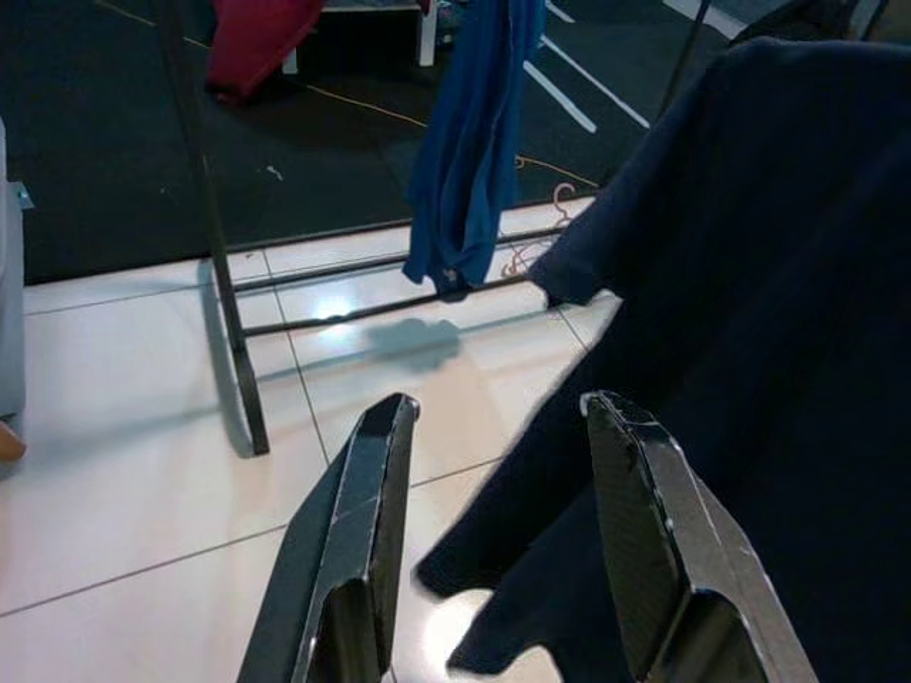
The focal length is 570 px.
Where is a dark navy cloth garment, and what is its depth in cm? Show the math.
Position in the image: (463, 181)
Opposite edges: (427, 133), (516, 151)
Size in the image = √((516 − 427)² + (151 − 133)²) = 91 px
Real size ≈ 13.4 cm
Depth = focal length × real size / size in the image = 570 × 13.4 / 91 = 83.9 cm
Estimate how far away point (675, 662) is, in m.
0.071
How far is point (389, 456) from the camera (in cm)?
8.5
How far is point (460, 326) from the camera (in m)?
1.104
